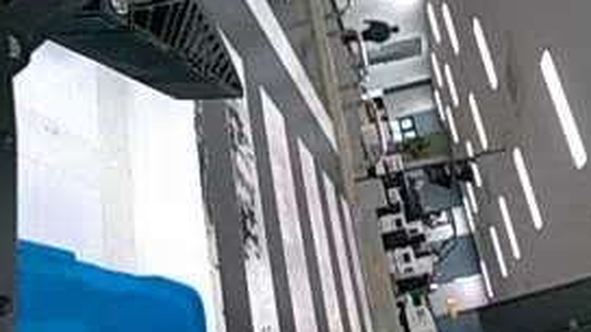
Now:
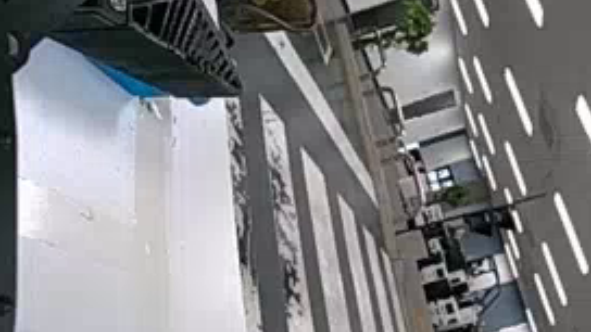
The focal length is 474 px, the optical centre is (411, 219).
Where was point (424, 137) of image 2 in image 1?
[388, 85]
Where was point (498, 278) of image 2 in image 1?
[455, 231]
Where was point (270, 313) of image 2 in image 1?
[227, 254]
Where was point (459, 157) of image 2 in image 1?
[423, 107]
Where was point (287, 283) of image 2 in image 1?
[245, 224]
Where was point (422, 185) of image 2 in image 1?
[384, 134]
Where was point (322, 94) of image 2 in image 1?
[283, 32]
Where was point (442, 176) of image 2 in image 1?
[404, 126]
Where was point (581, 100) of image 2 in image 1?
[546, 57]
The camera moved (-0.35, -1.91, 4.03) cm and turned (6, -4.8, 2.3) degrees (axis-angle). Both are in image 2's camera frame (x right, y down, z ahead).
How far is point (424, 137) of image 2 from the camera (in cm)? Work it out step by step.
Match in image 1: (388, 85)
Lens distortion: small
Corrected for the turn = (388, 85) rotated by (-6, 4.8, -2.3) degrees = (424, 138)
Parallax in y = 138 − 137 = 1 px, too small to triangulate
Depth ≈ 817.7 cm
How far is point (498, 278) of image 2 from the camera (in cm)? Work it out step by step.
Match in image 1: (455, 231)
Lens distortion: small
Corrected for the turn = (455, 231) rotated by (-6, 4.8, -2.3) degrees = (497, 279)
Parallax in x = 497 − 498 = -1 px, too small to triangulate
Depth ≈ 969.7 cm
